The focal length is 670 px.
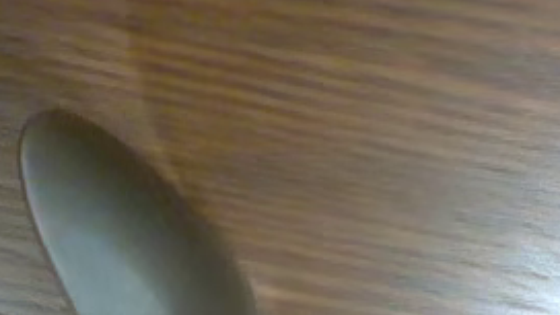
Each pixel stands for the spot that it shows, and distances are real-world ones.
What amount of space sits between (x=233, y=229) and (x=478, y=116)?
0.031m

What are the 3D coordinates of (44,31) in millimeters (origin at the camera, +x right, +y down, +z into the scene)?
(-25, -13, 72)

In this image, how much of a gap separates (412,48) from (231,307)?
3.8 cm

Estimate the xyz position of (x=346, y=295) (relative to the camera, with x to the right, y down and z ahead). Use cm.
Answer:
(0.9, 1.8, 8.5)

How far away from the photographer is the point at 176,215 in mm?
79

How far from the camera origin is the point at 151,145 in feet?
0.253

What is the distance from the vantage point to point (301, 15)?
0.238 feet

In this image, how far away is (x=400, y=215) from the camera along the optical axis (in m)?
0.081

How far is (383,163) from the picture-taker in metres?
0.079

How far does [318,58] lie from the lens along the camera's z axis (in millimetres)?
74

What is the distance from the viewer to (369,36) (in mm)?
74

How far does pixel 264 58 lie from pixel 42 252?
36 mm

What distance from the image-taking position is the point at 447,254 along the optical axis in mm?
84

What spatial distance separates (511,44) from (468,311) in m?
0.035

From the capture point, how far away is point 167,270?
0.258 feet

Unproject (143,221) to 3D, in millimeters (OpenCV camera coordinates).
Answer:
(-16, 8, 77)

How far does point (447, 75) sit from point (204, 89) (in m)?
0.027
